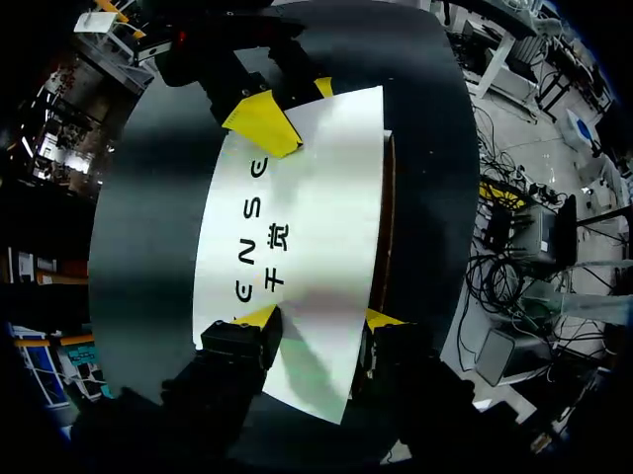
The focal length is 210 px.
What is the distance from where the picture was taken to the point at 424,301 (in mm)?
151

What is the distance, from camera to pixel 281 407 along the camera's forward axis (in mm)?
155

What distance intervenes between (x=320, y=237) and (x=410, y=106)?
17.8cm

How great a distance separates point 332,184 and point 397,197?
85mm

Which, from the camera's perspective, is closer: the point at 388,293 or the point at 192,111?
the point at 388,293

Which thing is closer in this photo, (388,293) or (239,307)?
(239,307)

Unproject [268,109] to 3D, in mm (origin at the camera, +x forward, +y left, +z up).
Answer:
(88, 24, 60)

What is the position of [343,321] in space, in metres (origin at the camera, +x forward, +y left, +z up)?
(0.095, -0.012, -0.044)

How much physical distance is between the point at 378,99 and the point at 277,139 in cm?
6.0

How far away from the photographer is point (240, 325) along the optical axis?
8.2 centimetres

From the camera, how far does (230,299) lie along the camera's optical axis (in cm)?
12.5

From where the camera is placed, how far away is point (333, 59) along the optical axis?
19.7 cm

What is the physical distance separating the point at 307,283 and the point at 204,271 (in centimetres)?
8.9

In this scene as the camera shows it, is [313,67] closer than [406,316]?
Yes

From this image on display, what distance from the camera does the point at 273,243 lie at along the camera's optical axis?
0.116 m

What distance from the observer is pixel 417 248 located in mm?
158

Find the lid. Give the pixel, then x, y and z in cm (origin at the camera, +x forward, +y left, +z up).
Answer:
(298, 227), at (11.0, 1.1, 0.2)

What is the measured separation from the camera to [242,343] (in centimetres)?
6.9
